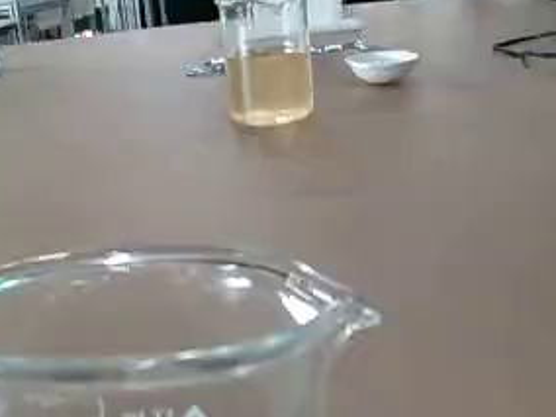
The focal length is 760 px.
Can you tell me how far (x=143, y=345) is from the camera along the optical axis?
0.474 feet

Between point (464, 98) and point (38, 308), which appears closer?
point (38, 308)

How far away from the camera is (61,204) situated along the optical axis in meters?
0.45

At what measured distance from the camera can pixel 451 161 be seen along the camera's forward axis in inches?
18.38

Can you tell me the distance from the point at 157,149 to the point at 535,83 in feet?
1.12

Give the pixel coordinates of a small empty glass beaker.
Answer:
[141,376]

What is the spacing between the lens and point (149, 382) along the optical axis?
97 millimetres

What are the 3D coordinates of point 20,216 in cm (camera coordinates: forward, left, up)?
(43.2, 15.0, -0.5)

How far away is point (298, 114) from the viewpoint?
607 mm

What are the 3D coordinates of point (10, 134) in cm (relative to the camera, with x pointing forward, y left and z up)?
(66.7, 24.2, 6.7)

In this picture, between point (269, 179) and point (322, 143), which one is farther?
point (322, 143)

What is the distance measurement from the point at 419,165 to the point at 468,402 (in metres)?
0.25

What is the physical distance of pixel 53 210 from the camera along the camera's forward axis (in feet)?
1.43

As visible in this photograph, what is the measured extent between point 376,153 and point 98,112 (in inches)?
13.23

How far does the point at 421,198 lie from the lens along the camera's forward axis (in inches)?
15.86

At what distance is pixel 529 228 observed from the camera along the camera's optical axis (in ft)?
1.15

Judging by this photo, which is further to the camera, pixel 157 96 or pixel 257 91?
pixel 157 96

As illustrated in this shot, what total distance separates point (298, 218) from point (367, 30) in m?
0.88
